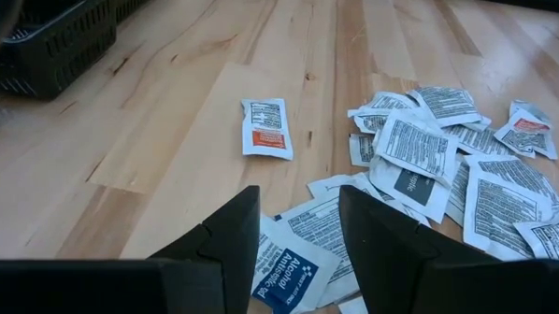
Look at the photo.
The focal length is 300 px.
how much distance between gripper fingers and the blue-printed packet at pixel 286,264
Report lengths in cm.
4.7 cm.
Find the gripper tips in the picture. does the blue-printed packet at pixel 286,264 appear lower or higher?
Lower.
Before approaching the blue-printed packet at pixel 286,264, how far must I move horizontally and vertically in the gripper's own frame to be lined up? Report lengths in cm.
Left: 0.4 cm; down: 4.3 cm.
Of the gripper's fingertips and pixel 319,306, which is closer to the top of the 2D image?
The gripper's fingertips.
